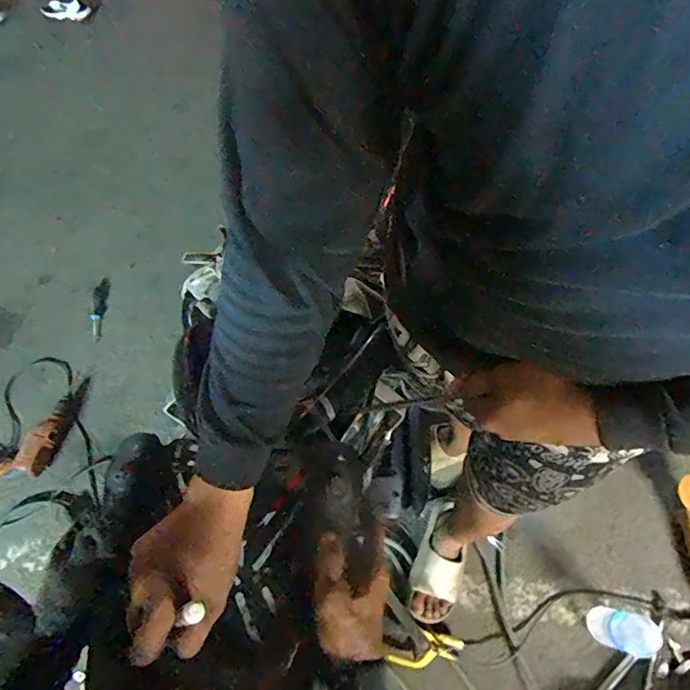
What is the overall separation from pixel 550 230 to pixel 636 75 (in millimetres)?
81

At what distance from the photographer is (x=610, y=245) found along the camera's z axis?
0.741 feet

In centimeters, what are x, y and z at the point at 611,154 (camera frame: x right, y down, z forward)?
(10.2, -7.3, 18.9)

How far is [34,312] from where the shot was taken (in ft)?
5.493

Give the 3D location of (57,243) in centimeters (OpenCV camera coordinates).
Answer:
(-104.8, -37.1, 179.5)

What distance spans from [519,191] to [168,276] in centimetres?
173.4

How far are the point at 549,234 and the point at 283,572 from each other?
406 mm

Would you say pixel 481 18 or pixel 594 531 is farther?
pixel 594 531

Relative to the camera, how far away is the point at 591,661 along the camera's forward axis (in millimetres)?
1144

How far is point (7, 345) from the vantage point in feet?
5.321

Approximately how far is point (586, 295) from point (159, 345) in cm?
153.2

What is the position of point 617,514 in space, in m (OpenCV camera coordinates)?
(0.708, 0.441, 1.280)

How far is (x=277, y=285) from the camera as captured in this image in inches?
14.70

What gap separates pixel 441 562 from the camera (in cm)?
120.9

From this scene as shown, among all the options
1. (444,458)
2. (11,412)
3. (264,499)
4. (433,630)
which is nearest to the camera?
(264,499)

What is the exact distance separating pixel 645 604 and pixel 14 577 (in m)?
1.627

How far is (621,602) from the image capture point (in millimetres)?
1193

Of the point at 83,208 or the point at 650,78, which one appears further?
the point at 83,208

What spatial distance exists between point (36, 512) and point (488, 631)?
1.246 metres

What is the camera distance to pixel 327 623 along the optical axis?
0.417m

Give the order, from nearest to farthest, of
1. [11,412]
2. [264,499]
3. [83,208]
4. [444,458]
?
[264,499] → [444,458] → [11,412] → [83,208]

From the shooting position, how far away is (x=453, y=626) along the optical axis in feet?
3.889
